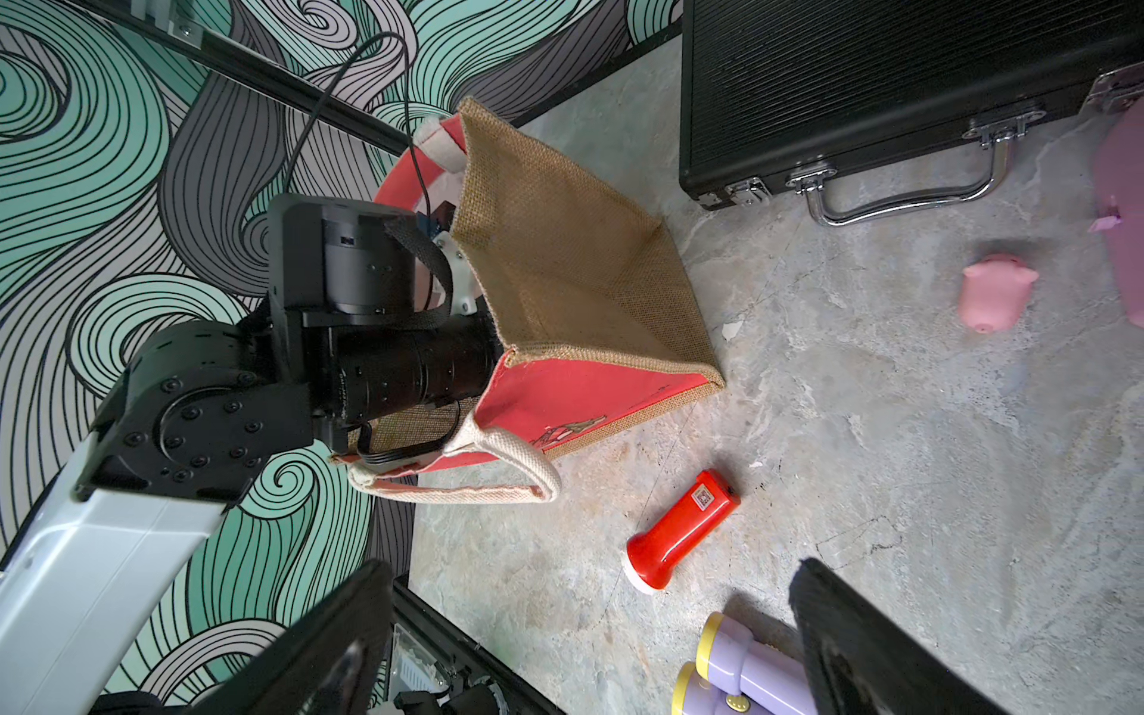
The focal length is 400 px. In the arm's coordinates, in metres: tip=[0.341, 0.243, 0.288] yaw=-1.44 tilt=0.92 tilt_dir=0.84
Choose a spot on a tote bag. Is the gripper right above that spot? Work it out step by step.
Tote bag: at (575, 259)
Going straight down, the gripper lands at: (827, 482)
Error right in the image ≈ -0.139 m
Error up in the image ≈ 0.164 m
Image right, in the arm's axes = (cos(yaw), sin(yaw)) = (cos(-1.44), sin(-1.44)) = (0.130, -0.991)
Image up, in the arm's axes = (-sin(yaw), cos(yaw)) = (0.991, 0.130)
Move = error right × image right + error up × image up = -0.139 × (0.130, -0.991) + 0.164 × (0.991, 0.130) = (0.144, 0.159) m
Goal = tip + move = (0.341, 0.243) + (0.144, 0.159) = (0.485, 0.402) m
Distance to move = √(0.144² + 0.159²) = 0.215 m
Lined up (within 0.02 m)? 0.215 ≥ 0.02, so no
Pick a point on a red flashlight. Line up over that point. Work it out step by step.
Red flashlight: at (681, 527)
Going straight down, the gripper lands at: (827, 482)
Error right in the image ≈ -0.108 m
Error up in the image ≈ -0.038 m
Image right, in the arm's axes = (cos(yaw), sin(yaw)) = (cos(-1.44), sin(-1.44)) = (0.130, -0.991)
Image up, in the arm's axes = (-sin(yaw), cos(yaw)) = (0.991, 0.130)
Move = error right × image right + error up × image up = -0.108 × (0.130, -0.991) + (-0.038) × (0.991, 0.130) = (-0.052, 0.102) m
Goal = tip + move = (0.341, 0.243) + (-0.052, 0.102) = (0.289, 0.345) m
Distance to move = √((-0.052)² + 0.102²) = 0.114 m
Lined up already (within 0.02 m)? 0.114 ≥ 0.02, so no
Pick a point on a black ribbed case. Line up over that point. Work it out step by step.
Black ribbed case: at (867, 80)
Going straight down, the gripper lands at: (827, 482)
Error right in the image ≈ 0.058 m
Error up in the image ≈ 0.252 m
Image right, in the arm's axes = (cos(yaw), sin(yaw)) = (cos(-1.44), sin(-1.44)) = (0.130, -0.991)
Image up, in the arm's axes = (-sin(yaw), cos(yaw)) = (0.991, 0.130)
Move = error right × image right + error up × image up = 0.058 × (0.130, -0.991) + 0.252 × (0.991, 0.130) = (0.257, -0.025) m
Goal = tip + move = (0.341, 0.243) + (0.257, -0.025) = (0.598, 0.218) m
Distance to move = √(0.257² + (-0.025)²) = 0.258 m
Lined up already (within 0.02 m)? 0.258 ≥ 0.02, so no
